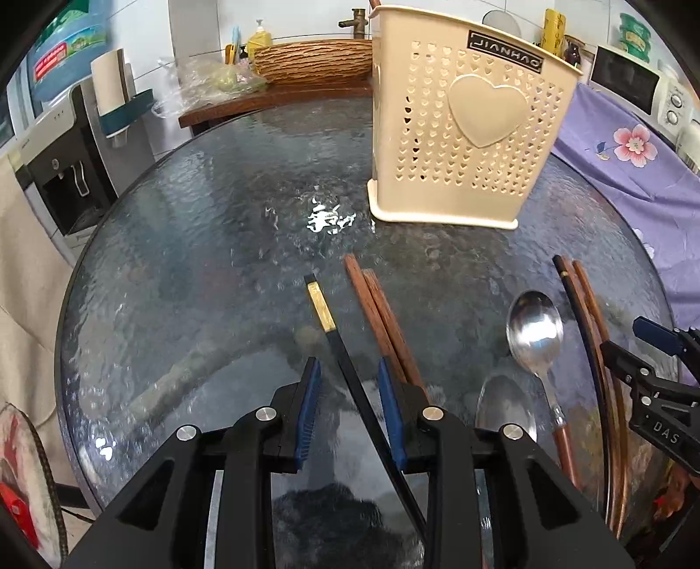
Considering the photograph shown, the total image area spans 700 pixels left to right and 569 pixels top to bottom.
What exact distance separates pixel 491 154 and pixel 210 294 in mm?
213

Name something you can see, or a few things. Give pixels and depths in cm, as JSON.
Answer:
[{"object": "black chopstick", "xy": [346, 363], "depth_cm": 13.5}]

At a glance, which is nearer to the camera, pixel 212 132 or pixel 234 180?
pixel 234 180

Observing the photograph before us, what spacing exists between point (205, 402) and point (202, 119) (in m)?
0.76

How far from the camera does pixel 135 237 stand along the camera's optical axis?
20.0 cm

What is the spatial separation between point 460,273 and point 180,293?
0.19m

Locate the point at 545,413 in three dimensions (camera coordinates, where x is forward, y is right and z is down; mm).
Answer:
(112, 112, 68)

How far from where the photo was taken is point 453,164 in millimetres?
159

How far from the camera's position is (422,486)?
0.10m

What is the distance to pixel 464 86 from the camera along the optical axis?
10.9 cm

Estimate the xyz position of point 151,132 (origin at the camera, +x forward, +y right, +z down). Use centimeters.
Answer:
(56.2, -63.7, -52.0)

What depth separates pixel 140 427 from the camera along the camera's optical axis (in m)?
0.10

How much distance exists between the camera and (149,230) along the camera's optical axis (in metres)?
0.20

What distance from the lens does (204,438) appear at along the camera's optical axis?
0.07 metres

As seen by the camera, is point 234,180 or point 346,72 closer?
point 234,180

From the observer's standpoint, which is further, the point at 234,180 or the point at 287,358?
the point at 234,180

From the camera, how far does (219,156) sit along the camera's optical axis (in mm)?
292

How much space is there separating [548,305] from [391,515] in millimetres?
144
